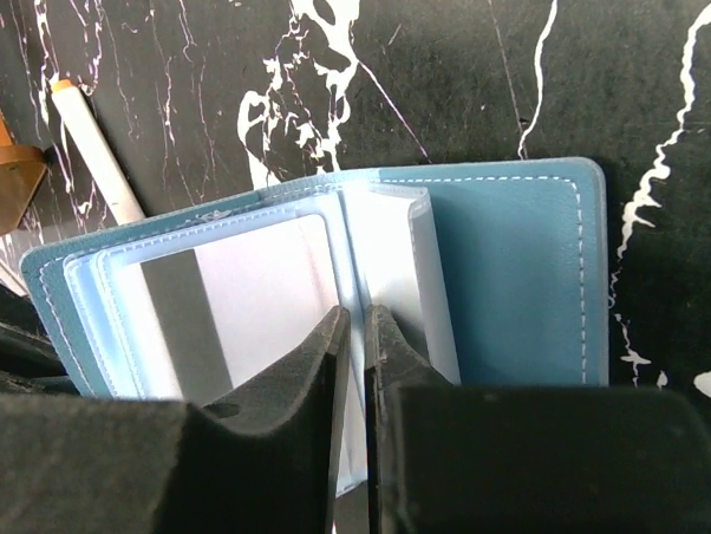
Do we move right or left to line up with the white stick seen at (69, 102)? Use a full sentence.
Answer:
The lateral correction needed for the white stick seen at (69, 102) is to the left.
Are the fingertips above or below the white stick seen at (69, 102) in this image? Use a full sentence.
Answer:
The fingertips appear below the white stick seen at (69, 102) in the image.
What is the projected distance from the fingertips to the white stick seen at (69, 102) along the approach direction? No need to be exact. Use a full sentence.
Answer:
Only counting the approach direction, the white stick seen at (69, 102) is forward of the fingertip plane by 14 cm.
